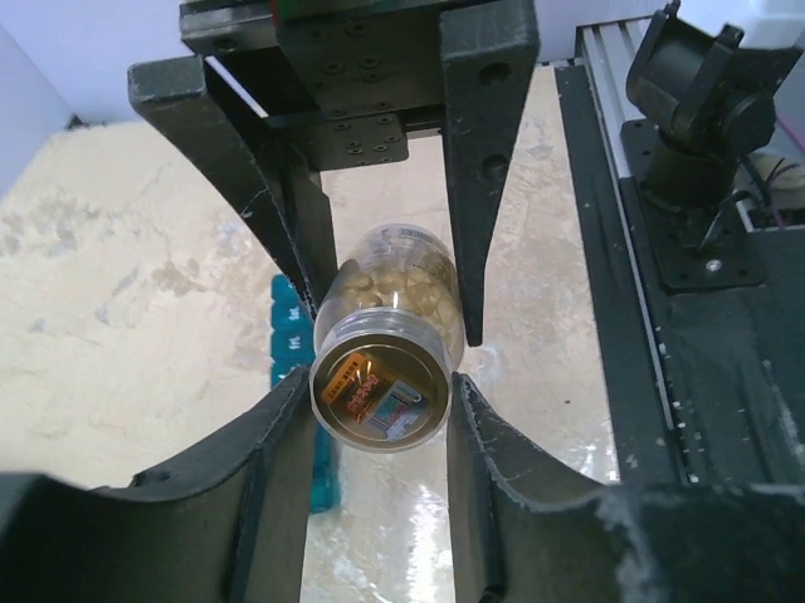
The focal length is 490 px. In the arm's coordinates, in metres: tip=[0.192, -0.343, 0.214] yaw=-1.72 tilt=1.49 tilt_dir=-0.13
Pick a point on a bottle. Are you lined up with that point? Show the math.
Bottle: at (390, 342)
Going straight down, the gripper lands at: (383, 386)
Offset right in the image ≈ 0.008 m
Offset up in the image ≈ 0.000 m
Image right, in the arm's axes = (cos(yaw), sin(yaw)) = (cos(-1.72), sin(-1.72)) = (-0.149, -0.989)
Image up, in the arm's axes = (-sin(yaw), cos(yaw)) = (0.989, -0.149)
Move = offset right × image right + offset up × image up = 0.008 × (-0.149, -0.989) + 0.000 × (0.989, -0.149) = (-0.001, -0.008) m
Goal = tip + move = (0.192, -0.343) + (-0.001, -0.008) = (0.191, -0.351) m
Length of the move = √((-0.001)² + (-0.008)²) = 0.008 m
Lined up (within 0.02 m)? 0.008 < 0.02, so yes
